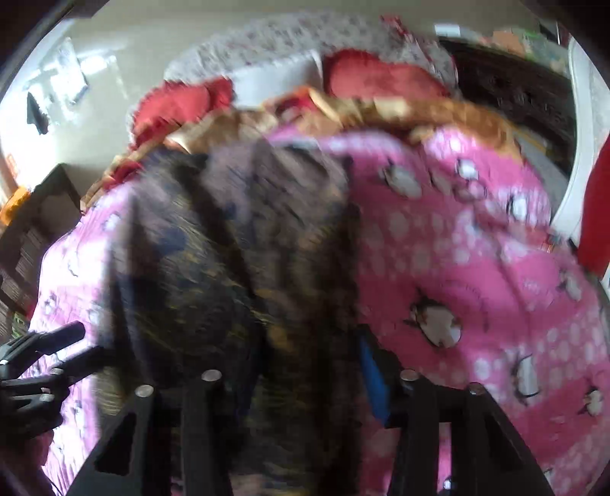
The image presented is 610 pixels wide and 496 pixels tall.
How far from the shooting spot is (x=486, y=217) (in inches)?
9.33

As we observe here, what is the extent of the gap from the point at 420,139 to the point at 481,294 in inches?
12.60

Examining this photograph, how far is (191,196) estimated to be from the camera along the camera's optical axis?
6.30 inches

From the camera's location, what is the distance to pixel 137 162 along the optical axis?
10.95 inches

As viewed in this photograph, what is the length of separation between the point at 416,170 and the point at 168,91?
84.0 cm

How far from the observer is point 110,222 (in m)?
0.248

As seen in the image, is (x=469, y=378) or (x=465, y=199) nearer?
(x=469, y=378)

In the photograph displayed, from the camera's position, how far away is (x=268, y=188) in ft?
0.481

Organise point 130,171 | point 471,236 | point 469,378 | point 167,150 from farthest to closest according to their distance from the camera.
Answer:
point 130,171 → point 167,150 → point 471,236 → point 469,378

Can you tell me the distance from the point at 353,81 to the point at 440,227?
640 mm

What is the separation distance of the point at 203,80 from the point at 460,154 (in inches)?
31.45

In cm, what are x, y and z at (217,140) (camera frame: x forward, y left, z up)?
(27.4, 12.5, 17.9)

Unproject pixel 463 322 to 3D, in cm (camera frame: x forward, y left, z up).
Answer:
(13.9, -11.3, -3.8)

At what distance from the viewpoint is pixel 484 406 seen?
0.051 meters

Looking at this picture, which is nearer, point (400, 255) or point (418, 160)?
point (400, 255)

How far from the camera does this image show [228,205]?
0.153m

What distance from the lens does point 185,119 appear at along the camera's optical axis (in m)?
0.509

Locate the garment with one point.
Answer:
(229, 267)
